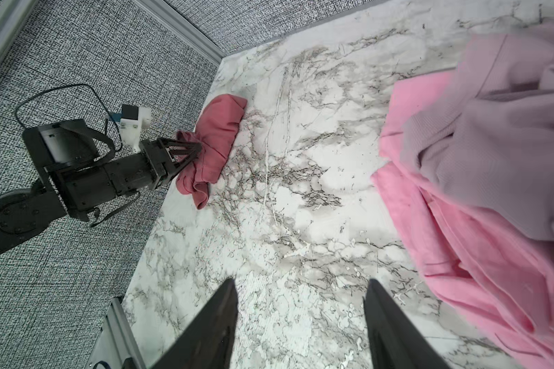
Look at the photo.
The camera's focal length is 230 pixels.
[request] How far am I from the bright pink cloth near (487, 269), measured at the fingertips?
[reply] 15.3 centimeters.
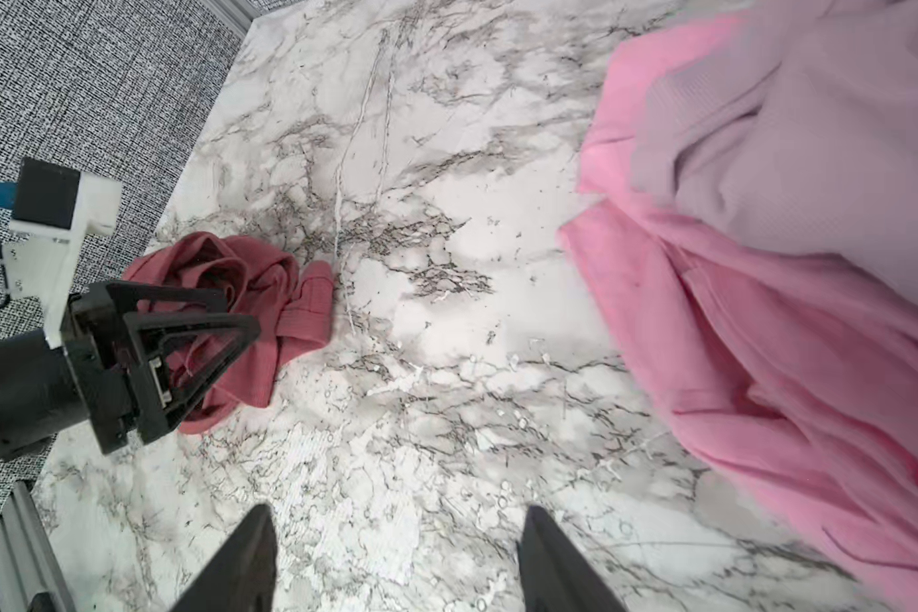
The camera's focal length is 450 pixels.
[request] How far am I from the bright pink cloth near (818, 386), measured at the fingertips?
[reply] 15.2 centimeters.
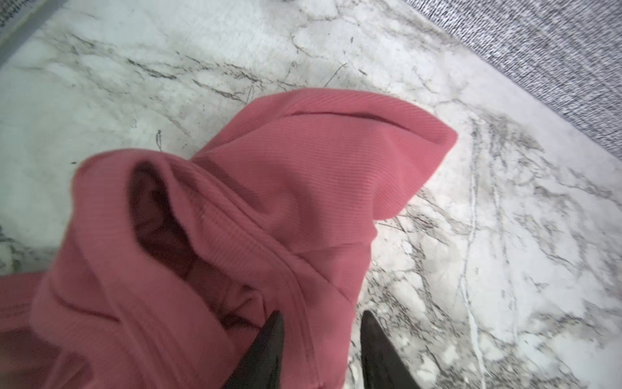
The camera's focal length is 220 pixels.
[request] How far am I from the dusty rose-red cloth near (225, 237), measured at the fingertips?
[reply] 5.4 centimeters.
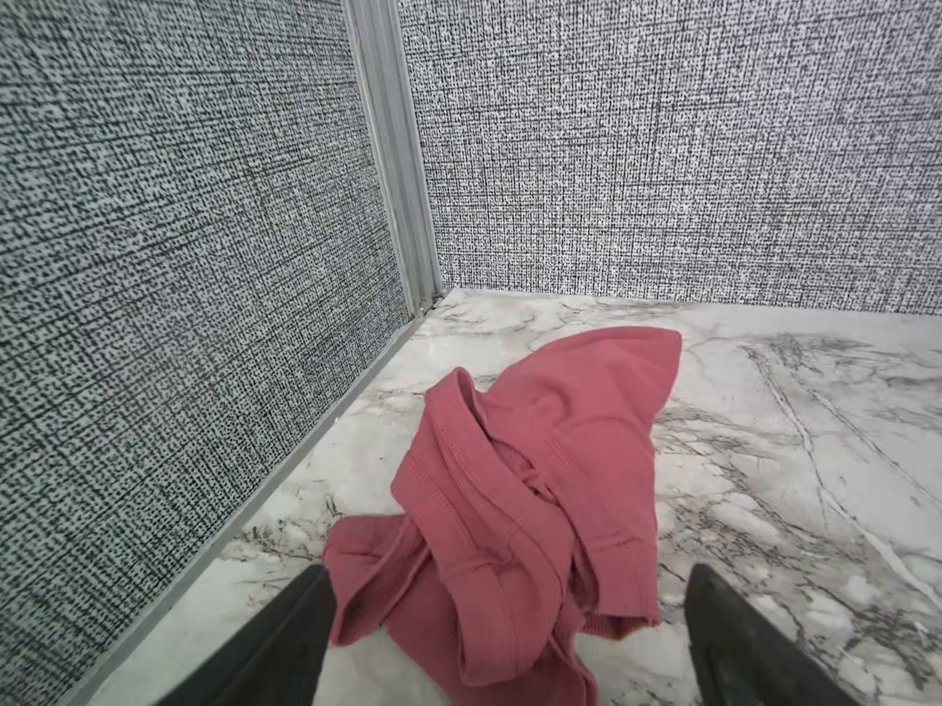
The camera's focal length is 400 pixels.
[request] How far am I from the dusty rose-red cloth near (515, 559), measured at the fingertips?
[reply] 8.8 centimeters.
